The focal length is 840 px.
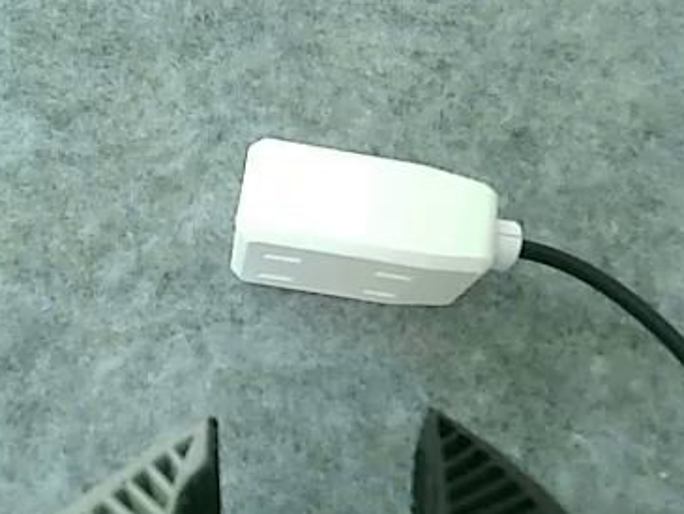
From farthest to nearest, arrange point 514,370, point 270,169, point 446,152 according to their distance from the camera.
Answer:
point 446,152, point 514,370, point 270,169

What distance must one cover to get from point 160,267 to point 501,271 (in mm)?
75

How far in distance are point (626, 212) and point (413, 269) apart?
0.213 ft

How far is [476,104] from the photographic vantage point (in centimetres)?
20.8

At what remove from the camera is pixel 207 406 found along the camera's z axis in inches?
6.74

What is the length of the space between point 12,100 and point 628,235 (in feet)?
0.476

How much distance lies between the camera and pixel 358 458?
0.558 ft

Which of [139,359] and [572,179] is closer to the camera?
[139,359]

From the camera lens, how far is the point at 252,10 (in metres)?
0.212

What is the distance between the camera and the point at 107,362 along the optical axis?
0.172m

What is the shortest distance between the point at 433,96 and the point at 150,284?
0.269ft

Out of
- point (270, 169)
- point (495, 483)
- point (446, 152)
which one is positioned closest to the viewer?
point (495, 483)

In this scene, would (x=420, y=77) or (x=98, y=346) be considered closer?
(x=98, y=346)

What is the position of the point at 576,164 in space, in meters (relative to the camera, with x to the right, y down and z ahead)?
(0.055, -0.022, 0.204)

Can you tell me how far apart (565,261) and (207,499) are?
9.9 cm

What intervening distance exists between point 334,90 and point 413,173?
49 mm

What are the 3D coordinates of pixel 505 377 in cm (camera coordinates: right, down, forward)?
(3.5, 2.6, 18.0)

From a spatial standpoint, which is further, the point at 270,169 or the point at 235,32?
the point at 235,32

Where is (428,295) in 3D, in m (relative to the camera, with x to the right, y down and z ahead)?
(0.018, 0.008, 0.177)

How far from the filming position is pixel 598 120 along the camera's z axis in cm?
20.9

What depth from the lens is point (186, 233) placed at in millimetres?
186

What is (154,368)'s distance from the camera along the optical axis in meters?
0.173

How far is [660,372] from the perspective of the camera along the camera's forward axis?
7.27 inches
